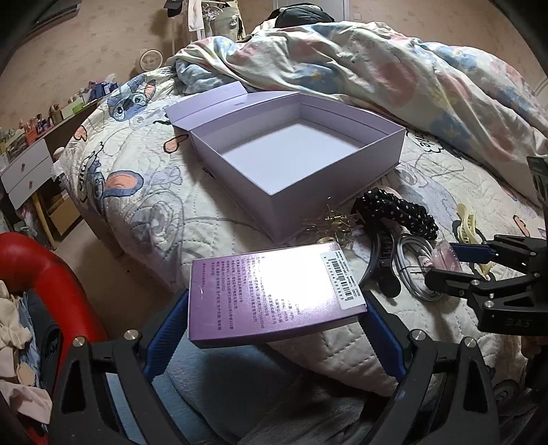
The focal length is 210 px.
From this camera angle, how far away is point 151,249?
0.201m

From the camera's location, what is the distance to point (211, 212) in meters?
0.212

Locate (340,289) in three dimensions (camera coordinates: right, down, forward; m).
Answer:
(0.035, 0.030, 0.103)

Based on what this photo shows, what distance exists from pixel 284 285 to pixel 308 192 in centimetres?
9.3

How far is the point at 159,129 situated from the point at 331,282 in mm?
507

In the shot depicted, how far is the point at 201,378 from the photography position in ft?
0.428

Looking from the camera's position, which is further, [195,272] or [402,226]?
[402,226]

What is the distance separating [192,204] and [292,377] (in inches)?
7.89

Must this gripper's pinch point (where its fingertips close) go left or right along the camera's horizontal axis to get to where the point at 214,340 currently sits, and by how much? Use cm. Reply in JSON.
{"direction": "left", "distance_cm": 2.8}

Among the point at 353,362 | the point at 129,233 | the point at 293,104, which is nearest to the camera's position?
the point at 353,362

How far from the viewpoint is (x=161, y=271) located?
7.93 inches

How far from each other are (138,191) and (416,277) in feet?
1.141

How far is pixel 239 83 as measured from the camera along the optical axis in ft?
1.572

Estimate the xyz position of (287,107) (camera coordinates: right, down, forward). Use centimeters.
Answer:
(2.6, -23.2, 34.3)

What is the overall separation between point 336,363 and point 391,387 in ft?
0.184

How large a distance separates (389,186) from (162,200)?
0.286 meters

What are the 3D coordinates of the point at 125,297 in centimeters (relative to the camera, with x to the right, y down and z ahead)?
(-60.8, 27.0, 68.1)

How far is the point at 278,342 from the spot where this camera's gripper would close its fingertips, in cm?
5.4

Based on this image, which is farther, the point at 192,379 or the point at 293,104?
the point at 293,104

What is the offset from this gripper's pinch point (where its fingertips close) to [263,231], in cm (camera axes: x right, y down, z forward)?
(-0.9, -3.5, 6.7)

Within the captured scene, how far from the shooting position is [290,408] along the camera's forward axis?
4.82 inches

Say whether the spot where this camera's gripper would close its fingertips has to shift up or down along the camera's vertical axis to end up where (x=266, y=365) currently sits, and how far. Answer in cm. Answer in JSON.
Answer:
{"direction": "down", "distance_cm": 7.3}

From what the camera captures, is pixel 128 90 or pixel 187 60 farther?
pixel 187 60

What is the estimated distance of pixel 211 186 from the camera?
0.821ft

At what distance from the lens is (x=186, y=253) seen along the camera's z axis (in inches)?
7.25

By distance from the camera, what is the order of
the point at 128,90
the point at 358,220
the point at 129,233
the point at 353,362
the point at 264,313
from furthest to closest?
the point at 128,90 > the point at 129,233 > the point at 358,220 > the point at 353,362 > the point at 264,313

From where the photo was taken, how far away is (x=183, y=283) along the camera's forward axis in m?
0.181
